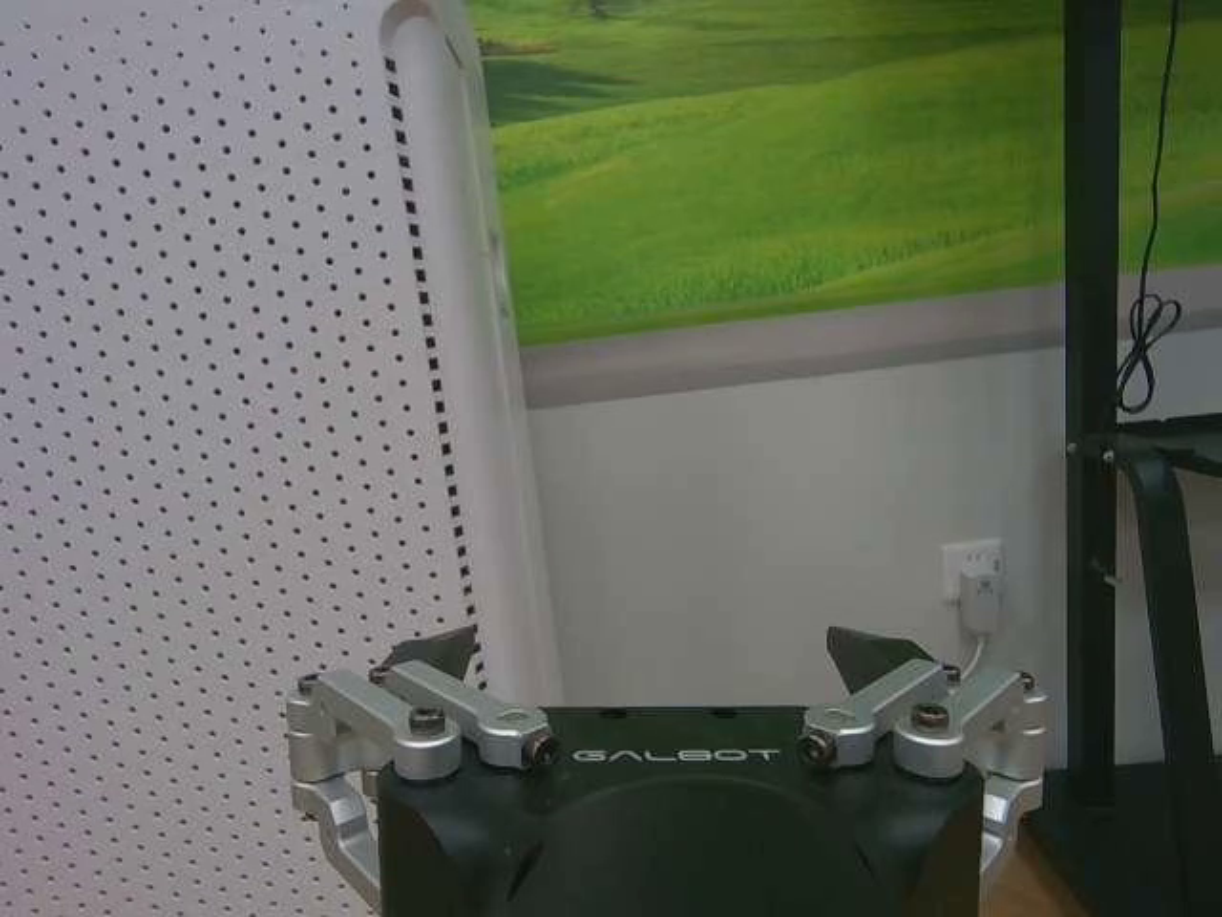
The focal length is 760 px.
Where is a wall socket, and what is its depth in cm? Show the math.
Location: (974, 558)
Endpoints: (944, 572), (1003, 568)
Apparent size = sqrt((1003 - 944)^2 + (572 - 568)^2) = 59 px
Actual size: about 8.1 cm
Depth = focal length * actual size / apparent size = 760 * 8.1 / 59 = 104.3 cm
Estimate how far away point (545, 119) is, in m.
0.958
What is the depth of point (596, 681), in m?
1.098
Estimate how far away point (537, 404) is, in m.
1.023
